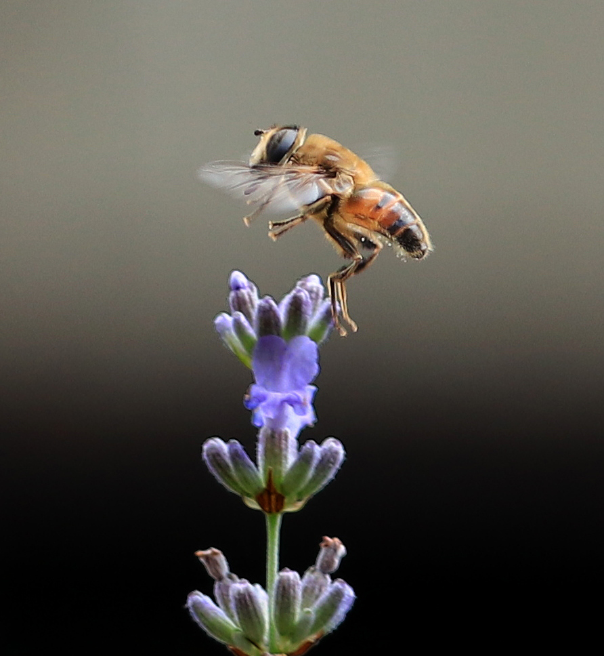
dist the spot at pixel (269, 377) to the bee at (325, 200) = 18 mm
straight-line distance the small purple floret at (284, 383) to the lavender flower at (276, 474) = 7 mm
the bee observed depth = 104 mm
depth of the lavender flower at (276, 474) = 94 mm
